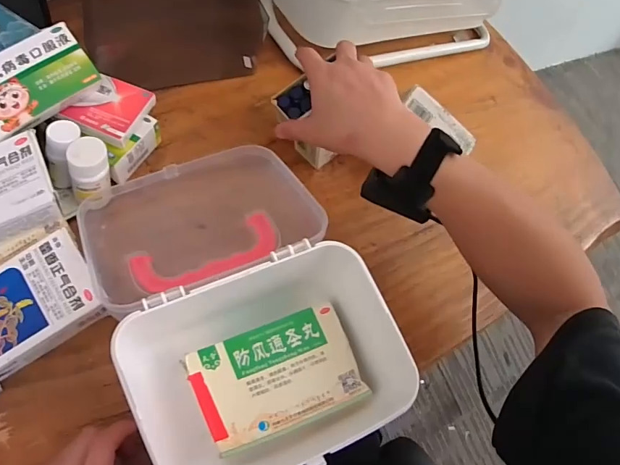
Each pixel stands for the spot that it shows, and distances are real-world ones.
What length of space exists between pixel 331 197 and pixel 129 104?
25.7 cm

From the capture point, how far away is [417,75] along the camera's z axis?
680mm

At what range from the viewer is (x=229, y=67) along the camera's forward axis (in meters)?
0.567

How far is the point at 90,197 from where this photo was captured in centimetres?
40.7

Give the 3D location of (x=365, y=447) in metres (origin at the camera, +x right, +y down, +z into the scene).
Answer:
(0.085, 0.291, 0.554)

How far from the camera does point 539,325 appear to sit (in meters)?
0.359

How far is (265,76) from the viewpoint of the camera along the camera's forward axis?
574mm

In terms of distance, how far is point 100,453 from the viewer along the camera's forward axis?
0.295 m

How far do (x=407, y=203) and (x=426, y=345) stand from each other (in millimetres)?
161

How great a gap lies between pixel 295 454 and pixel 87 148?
35.6cm

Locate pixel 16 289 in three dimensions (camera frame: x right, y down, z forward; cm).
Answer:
(-26.6, 5.6, 34.2)

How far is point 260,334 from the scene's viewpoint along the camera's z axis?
1.298 feet

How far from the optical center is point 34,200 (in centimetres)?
35.4

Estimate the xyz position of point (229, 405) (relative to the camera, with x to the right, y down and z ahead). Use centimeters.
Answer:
(-6.6, 15.1, 36.1)

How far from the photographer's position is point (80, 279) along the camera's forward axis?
1.190ft

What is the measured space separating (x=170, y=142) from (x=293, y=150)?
14.7cm
